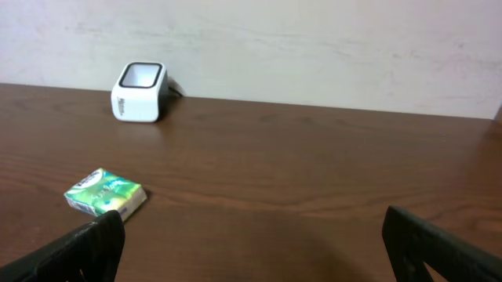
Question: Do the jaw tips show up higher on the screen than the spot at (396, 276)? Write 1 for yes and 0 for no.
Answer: 1.

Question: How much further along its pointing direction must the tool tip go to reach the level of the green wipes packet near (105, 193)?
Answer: 6.4 in.

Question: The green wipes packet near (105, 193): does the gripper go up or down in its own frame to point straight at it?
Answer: Down.

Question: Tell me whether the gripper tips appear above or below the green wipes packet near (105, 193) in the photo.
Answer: Below.

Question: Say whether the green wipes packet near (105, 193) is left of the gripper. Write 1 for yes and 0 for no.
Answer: 1

